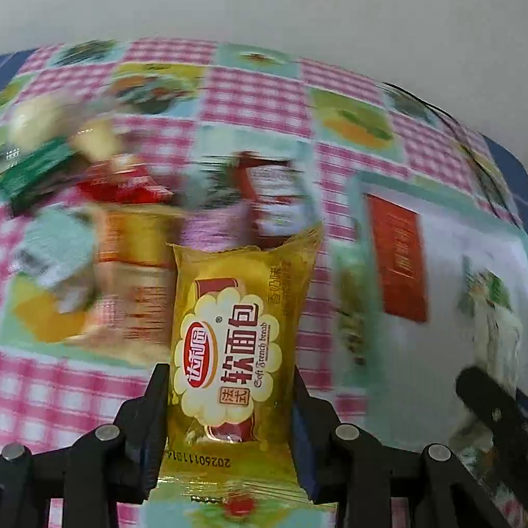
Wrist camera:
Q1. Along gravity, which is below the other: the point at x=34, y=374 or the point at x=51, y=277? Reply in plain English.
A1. It's the point at x=34, y=374.

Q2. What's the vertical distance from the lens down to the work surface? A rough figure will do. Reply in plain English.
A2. It's 20 centimetres up.

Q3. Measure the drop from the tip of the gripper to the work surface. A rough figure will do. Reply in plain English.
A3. I'd estimate 7 centimetres.

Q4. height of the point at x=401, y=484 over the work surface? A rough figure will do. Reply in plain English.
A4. It's 13 centimetres up.

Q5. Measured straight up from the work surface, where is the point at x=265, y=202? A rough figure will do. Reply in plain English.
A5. Its height is 2 centimetres.

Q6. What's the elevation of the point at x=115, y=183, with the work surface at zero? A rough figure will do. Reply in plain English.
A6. Its height is 4 centimetres.

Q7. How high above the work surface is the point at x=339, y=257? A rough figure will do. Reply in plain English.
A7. Its height is 0 centimetres.

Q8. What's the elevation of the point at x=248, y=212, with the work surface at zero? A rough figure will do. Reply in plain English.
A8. It's 2 centimetres up.

